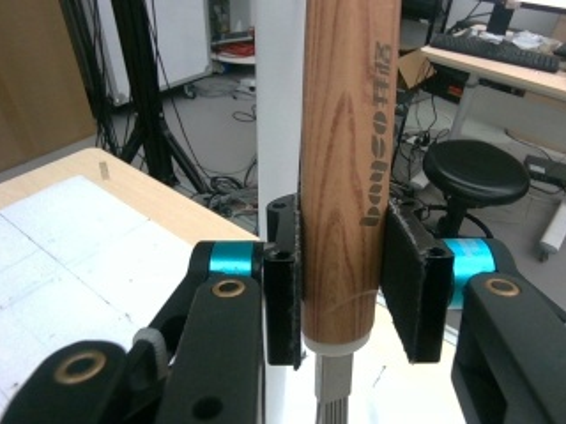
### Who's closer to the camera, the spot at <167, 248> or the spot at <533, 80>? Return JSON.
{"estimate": "spot at <167, 248>"}

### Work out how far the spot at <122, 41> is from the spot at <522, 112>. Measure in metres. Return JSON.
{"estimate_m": 1.65}

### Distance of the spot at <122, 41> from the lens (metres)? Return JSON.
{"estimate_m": 1.28}

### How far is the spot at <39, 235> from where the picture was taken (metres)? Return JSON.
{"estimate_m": 0.56}

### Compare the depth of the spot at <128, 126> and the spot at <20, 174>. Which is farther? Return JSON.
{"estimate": "spot at <128, 126>"}

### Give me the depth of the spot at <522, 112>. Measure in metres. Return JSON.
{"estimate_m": 1.67}

